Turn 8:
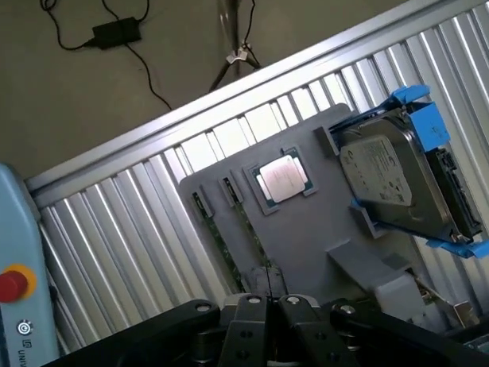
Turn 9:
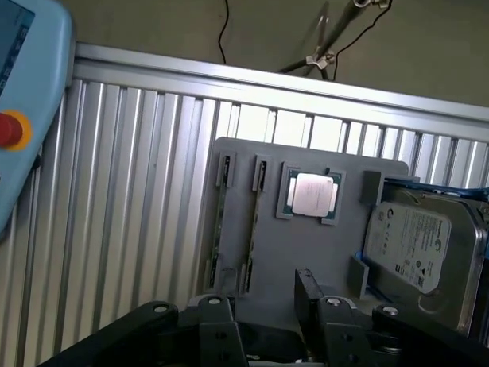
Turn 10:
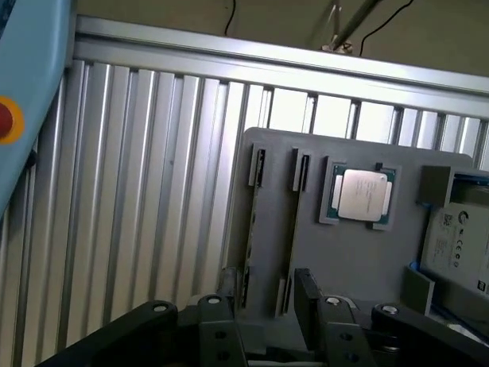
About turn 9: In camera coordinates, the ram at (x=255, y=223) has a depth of 0.329 meters.
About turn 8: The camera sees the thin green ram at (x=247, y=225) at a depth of 0.350 meters.
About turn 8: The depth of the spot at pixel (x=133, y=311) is 0.357 meters.
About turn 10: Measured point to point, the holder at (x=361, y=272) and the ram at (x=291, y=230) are 0.076 meters apart.
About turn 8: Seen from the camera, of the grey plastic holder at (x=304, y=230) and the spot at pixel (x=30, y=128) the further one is the spot at pixel (x=30, y=128).
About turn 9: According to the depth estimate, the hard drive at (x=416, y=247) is 0.247 meters from the camera.
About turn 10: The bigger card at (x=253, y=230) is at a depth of 0.280 meters.
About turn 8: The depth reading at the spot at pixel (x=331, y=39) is 0.354 meters.
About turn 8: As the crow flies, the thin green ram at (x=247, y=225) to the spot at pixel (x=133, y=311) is 0.167 meters.
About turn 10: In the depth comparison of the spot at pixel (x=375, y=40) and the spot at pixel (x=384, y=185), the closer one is the spot at pixel (x=384, y=185).
